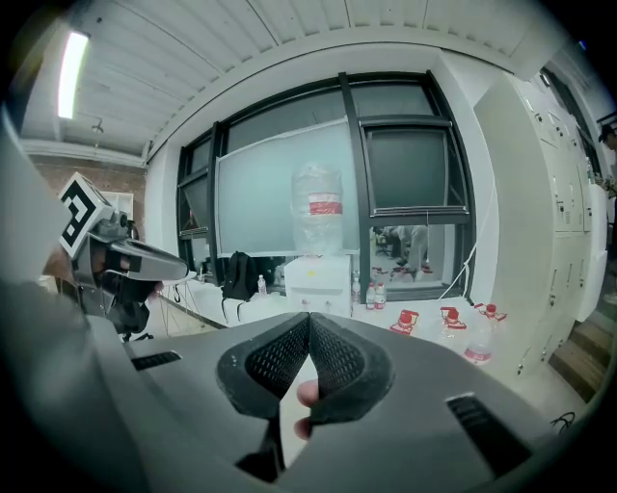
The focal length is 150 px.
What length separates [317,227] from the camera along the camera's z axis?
639 mm

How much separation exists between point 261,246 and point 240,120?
5.621ft

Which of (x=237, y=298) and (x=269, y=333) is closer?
(x=269, y=333)

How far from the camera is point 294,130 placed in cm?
125.3

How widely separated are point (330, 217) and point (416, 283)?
111.3cm

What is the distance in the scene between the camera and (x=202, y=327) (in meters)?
1.290

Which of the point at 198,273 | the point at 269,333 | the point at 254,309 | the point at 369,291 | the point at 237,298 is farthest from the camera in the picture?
the point at 198,273

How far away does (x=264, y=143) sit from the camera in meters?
1.368

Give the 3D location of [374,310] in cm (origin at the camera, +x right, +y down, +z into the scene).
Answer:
(48.7, 53.2, 99.3)

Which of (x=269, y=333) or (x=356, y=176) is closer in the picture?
(x=269, y=333)

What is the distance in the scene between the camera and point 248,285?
51.63 inches

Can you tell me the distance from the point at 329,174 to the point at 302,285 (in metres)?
0.514

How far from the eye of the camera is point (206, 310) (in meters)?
1.344

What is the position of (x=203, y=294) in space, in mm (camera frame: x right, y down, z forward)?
(-1184, 600, 1365)

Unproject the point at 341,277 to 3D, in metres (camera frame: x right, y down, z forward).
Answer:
(0.132, 0.157, 0.596)

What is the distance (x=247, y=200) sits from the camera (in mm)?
1480

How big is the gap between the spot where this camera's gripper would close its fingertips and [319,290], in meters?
0.562

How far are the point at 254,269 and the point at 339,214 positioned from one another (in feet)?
3.579

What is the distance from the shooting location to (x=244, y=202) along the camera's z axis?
1.496 meters

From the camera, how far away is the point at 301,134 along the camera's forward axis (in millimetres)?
1240

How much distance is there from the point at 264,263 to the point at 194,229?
1225 millimetres

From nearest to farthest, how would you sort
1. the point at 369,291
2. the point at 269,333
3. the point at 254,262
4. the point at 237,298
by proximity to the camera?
the point at 269,333 < the point at 369,291 < the point at 237,298 < the point at 254,262

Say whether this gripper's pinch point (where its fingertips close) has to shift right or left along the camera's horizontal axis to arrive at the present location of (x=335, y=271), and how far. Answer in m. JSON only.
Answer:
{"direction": "right", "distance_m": 0.111}

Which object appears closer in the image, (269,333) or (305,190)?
(269,333)

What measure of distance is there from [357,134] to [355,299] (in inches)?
53.83

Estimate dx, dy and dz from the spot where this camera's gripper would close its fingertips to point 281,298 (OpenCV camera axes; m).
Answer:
(-0.261, 0.486, 1.169)

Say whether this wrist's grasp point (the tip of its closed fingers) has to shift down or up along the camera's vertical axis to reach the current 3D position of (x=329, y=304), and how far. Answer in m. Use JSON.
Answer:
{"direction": "down", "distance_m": 0.233}
